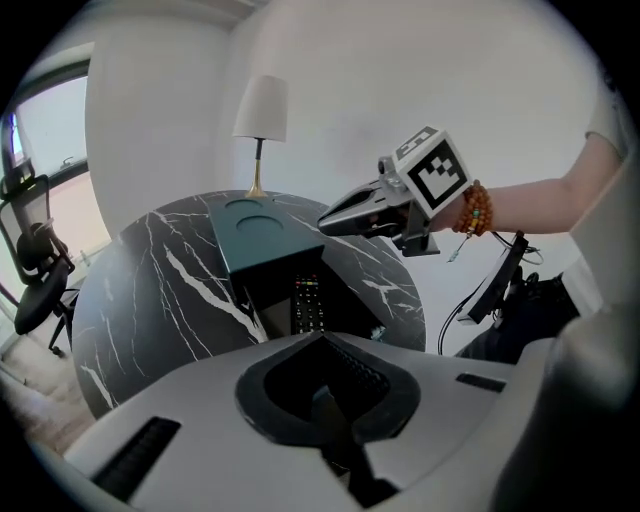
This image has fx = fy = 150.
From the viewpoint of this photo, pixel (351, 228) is 19.3 cm away.
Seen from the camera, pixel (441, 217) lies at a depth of 15.8 cm.
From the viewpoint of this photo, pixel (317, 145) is 54.2 cm away.
